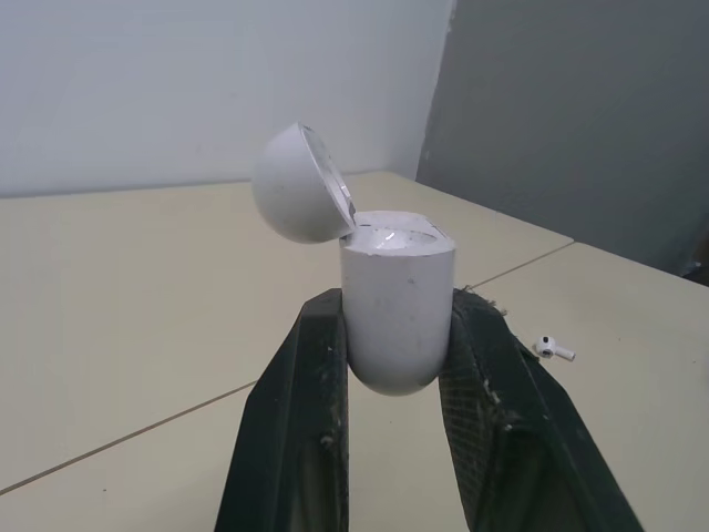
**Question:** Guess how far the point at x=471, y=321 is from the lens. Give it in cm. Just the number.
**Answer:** 7.5

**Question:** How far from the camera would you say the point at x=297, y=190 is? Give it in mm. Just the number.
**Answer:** 74

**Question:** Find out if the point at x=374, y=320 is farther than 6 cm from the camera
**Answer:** Yes.

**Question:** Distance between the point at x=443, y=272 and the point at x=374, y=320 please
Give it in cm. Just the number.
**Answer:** 1.4

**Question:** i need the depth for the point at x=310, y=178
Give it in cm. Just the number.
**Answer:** 7.3

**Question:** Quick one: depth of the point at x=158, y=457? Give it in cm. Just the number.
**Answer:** 21.2

